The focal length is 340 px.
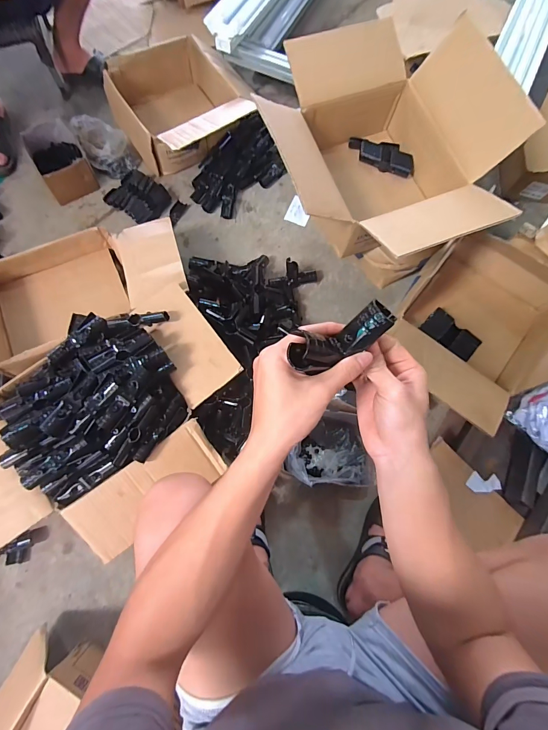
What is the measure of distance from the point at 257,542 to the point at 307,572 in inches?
5.87

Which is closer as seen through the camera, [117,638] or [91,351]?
[117,638]

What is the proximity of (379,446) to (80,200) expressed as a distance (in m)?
1.080

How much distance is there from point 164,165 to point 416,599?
116.7cm

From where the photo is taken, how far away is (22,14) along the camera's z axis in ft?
2.935

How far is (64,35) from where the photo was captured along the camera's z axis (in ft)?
3.260

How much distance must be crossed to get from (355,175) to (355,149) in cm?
6.4

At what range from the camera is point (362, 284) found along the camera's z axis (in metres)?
0.961

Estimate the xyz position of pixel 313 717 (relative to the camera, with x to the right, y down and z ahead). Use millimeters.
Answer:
(33, 310, 297)

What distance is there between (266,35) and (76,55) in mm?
589

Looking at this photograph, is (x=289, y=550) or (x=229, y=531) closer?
(x=229, y=531)

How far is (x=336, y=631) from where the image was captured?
518 millimetres

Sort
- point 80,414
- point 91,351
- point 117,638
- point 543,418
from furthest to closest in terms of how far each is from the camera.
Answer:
point 543,418 → point 91,351 → point 80,414 → point 117,638

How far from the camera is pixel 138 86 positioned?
106.5cm

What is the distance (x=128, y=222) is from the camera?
985 millimetres

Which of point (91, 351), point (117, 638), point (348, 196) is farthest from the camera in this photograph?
point (348, 196)

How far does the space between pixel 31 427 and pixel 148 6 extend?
62.08 inches

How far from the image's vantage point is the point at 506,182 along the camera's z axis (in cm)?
103.8

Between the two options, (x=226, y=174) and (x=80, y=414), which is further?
(x=226, y=174)

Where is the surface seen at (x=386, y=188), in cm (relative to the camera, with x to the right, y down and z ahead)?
(28.1, -44.9, 90.8)

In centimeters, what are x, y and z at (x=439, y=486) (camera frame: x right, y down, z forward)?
(16.1, 12.1, 34.8)

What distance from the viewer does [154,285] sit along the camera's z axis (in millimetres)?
757

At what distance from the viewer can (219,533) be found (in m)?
0.304
